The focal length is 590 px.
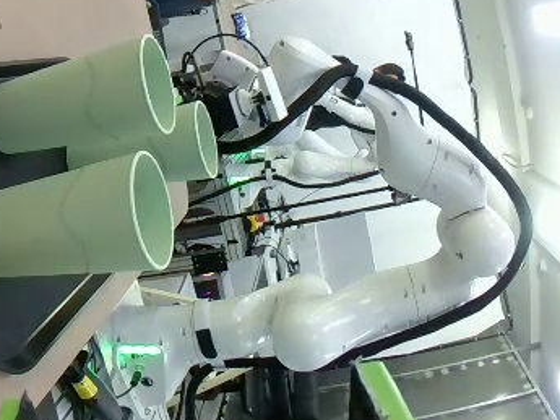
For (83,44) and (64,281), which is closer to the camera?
(64,281)

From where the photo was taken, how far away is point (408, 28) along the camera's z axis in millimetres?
3326

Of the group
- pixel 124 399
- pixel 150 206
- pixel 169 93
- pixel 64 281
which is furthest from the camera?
pixel 124 399

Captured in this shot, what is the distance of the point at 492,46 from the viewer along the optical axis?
3.801 m

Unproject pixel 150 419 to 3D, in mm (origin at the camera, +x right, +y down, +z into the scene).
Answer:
(-245, 414, 1089)

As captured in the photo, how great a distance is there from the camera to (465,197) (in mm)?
897

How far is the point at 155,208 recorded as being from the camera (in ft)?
1.459

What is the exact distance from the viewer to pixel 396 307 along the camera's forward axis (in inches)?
38.54

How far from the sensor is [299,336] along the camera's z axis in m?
0.954

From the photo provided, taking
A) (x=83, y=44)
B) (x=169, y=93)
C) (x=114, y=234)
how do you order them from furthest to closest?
(x=83, y=44)
(x=169, y=93)
(x=114, y=234)

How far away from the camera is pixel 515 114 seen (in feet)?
12.991

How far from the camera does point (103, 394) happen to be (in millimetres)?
820

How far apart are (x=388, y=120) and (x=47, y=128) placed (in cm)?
54.3

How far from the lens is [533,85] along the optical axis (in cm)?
351.4

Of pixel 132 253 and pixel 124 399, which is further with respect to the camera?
pixel 124 399

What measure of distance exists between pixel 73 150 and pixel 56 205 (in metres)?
0.263

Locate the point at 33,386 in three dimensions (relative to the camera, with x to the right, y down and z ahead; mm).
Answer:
(-220, 165, 489)

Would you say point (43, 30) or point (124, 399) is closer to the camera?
point (43, 30)

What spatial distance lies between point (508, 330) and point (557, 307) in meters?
0.465

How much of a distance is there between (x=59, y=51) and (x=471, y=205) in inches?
25.55

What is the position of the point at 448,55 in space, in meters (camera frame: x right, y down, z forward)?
(1.053, -0.922, 3.438)

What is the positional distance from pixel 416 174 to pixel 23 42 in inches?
23.16

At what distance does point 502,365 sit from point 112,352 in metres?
3.601
